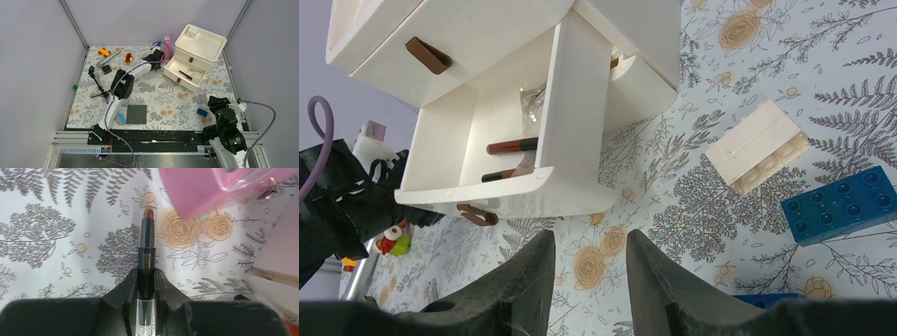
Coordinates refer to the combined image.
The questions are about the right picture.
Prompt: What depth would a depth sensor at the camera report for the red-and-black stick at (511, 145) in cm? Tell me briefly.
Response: Close to 38.5 cm.

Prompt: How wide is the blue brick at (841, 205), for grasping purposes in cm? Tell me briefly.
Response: The blue brick at (841, 205): about 3.4 cm.

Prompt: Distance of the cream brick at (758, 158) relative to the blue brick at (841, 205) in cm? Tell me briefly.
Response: ~6.3 cm

